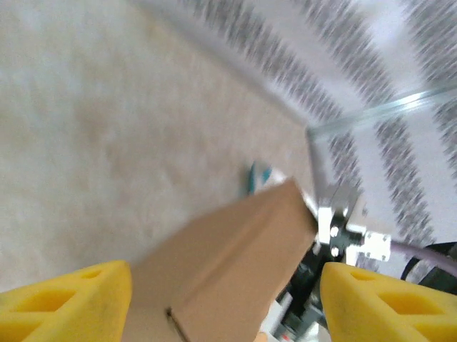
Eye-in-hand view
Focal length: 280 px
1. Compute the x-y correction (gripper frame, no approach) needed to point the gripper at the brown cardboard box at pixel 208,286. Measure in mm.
9 to the left, then 48 down
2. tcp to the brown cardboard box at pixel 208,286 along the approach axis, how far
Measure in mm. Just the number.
39
